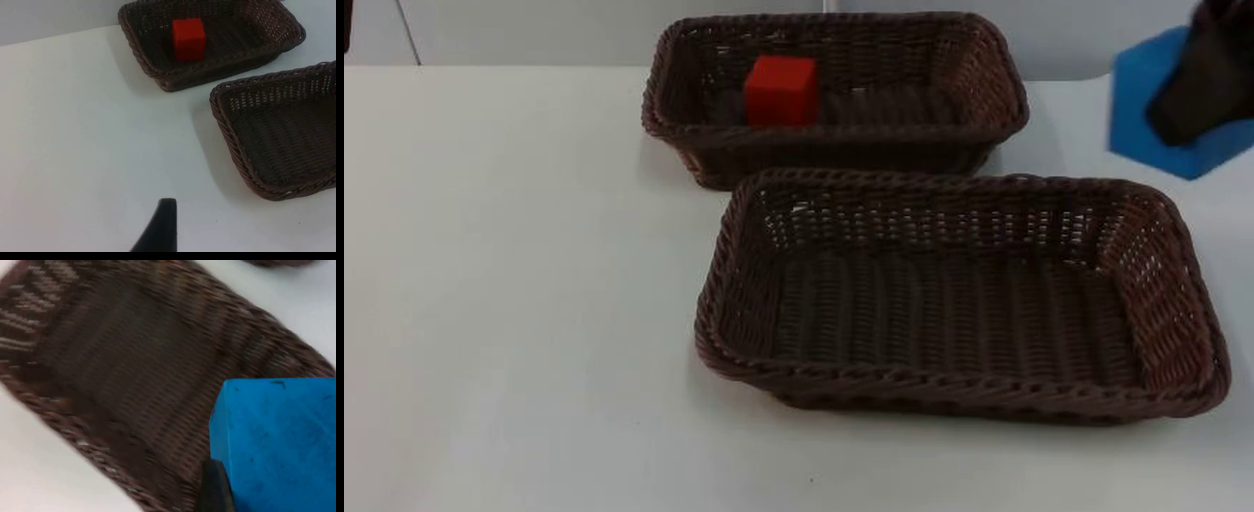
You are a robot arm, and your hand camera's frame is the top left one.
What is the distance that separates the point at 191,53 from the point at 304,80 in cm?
18.8

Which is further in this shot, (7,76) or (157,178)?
(7,76)

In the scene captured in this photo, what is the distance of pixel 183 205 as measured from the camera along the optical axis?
0.44 m

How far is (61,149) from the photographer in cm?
48.4

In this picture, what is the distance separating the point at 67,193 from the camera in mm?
445

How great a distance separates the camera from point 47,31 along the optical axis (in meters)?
0.61

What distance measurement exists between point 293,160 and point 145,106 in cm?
24.6

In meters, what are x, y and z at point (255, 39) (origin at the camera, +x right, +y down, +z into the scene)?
(0.161, -0.174, 0.611)

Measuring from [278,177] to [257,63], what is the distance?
21.2 centimetres

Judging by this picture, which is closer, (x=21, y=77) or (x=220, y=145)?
(x=220, y=145)

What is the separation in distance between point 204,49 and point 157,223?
1.634ft

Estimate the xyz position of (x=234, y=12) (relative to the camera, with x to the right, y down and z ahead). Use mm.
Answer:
(128, -237, 643)

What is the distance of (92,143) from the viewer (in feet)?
1.62

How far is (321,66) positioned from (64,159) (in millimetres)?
422

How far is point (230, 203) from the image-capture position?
446 millimetres

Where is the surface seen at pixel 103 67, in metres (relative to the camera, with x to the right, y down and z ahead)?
(-0.121, -0.117, 0.583)

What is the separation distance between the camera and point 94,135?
501 millimetres

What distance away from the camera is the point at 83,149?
485 millimetres

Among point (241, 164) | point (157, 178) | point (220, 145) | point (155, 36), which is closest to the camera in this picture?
point (241, 164)

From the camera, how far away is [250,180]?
0.40 meters

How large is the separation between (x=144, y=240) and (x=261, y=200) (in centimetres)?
39.6

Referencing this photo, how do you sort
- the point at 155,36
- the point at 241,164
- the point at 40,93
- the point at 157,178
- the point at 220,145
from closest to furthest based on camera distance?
the point at 241,164 < the point at 157,178 < the point at 220,145 < the point at 40,93 < the point at 155,36

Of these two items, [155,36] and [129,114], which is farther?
[155,36]
